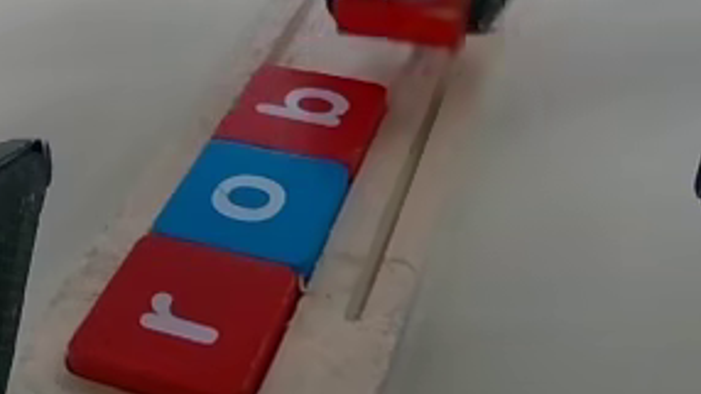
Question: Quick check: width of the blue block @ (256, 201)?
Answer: It measures about 33 mm.

